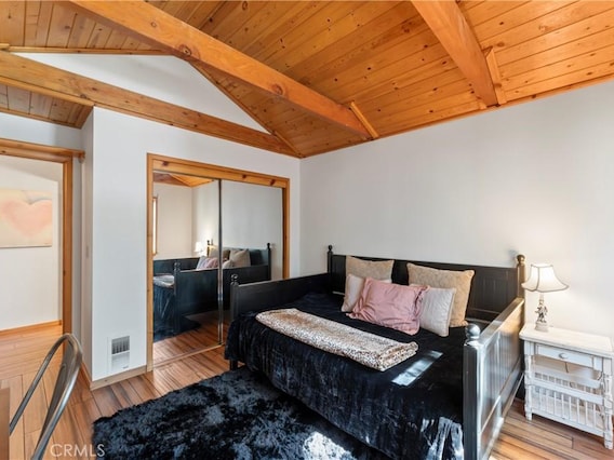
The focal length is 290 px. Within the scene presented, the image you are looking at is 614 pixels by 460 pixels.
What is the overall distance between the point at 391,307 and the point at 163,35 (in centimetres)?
247

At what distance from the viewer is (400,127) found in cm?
308

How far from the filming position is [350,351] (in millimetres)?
1863

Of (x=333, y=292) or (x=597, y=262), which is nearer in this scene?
(x=597, y=262)

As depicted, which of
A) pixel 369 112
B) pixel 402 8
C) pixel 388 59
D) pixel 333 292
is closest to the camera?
pixel 402 8

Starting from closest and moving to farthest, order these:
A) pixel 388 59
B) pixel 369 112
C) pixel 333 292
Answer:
pixel 388 59
pixel 369 112
pixel 333 292

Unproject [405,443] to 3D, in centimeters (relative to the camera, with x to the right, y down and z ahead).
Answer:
(50, 107, 145)

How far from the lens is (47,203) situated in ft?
13.0

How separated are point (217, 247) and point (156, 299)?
0.84 m

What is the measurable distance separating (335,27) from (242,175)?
193cm

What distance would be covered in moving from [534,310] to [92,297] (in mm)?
3640

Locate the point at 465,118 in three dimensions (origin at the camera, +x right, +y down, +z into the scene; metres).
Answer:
(1.46, -1.03, 2.68)

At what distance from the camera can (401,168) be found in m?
3.13

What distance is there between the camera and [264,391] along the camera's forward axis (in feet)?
7.66

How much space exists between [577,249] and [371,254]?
5.85ft

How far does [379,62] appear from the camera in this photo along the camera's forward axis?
2.41 meters

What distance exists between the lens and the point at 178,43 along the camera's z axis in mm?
1748

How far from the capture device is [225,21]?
2466 mm

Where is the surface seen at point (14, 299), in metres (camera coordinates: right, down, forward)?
(-3.71, 0.89, 3.78)

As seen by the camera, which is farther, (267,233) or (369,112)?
(267,233)

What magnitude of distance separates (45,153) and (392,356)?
11.8 ft

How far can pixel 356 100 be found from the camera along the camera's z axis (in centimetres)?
291

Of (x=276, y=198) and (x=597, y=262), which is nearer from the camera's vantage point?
(x=597, y=262)
